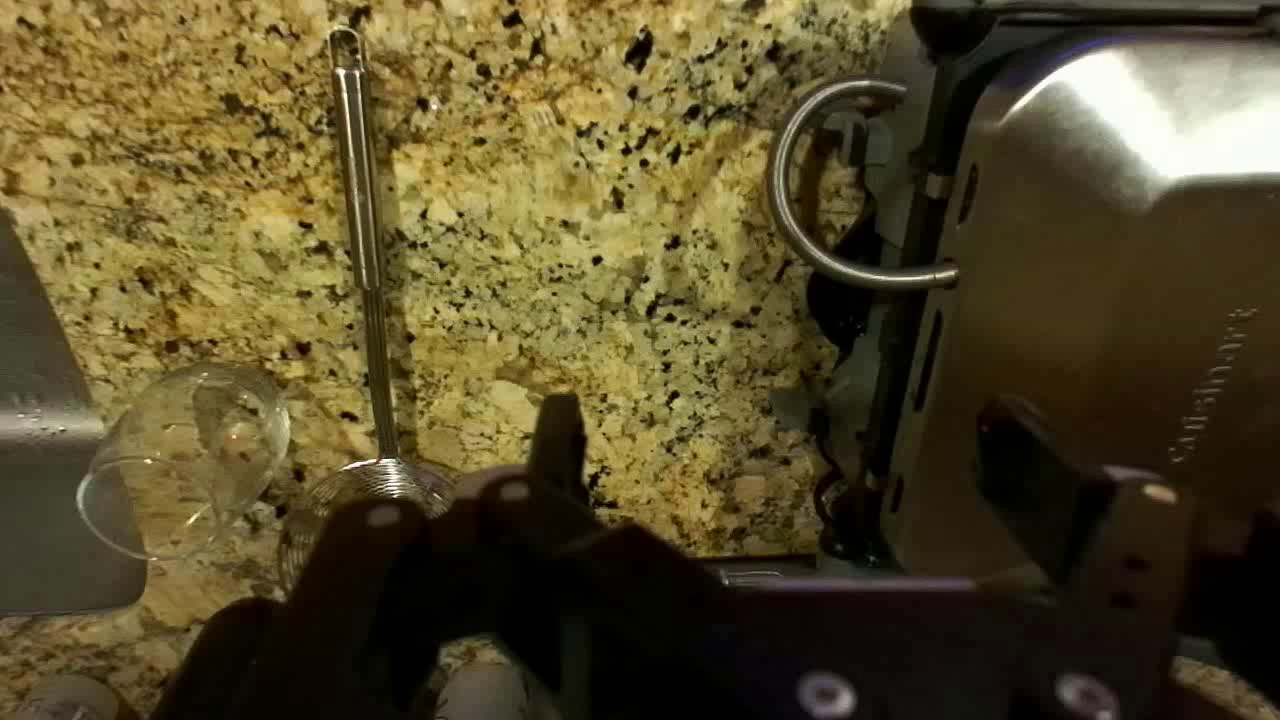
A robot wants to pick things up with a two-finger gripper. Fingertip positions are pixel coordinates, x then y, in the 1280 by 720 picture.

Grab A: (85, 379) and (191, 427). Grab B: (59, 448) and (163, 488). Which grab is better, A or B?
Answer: B

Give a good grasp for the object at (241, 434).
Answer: [[69, 494], [160, 501]]

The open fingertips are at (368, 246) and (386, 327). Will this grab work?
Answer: No

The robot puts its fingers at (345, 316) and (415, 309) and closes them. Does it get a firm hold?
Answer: Yes

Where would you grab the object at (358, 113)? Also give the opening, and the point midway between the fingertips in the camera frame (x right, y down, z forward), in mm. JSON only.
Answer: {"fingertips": [[348, 290], [408, 292]], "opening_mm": 35, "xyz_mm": [-159, -42, 439]}

